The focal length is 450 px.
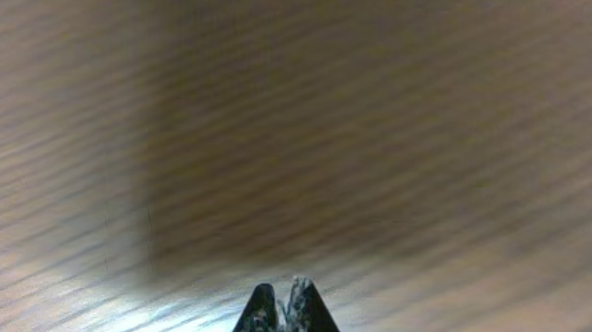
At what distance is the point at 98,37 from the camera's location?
13.6 cm

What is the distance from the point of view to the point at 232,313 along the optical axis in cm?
13.6

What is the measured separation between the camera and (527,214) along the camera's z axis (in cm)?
14.9

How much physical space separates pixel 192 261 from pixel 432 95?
93 millimetres

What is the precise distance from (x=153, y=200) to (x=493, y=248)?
109 millimetres

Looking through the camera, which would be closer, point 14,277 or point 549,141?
point 14,277

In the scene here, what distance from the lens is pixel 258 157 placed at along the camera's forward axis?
0.458ft

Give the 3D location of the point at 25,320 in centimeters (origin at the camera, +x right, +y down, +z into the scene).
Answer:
(-8.1, 4.6, 12.9)

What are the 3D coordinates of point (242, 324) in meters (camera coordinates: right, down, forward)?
(-0.010, 0.030, 0.083)

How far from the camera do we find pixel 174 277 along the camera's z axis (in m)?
0.135

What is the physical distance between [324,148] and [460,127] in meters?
0.045

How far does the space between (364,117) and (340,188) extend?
0.024m

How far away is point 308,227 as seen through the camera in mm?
140

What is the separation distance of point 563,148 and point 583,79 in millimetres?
24

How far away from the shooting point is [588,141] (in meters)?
0.152

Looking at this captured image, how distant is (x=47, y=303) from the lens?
0.130 meters

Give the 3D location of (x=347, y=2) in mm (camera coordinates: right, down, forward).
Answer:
(16, -53, 145)

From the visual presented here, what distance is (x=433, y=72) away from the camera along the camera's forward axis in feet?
0.484

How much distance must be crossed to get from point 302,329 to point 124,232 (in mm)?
80
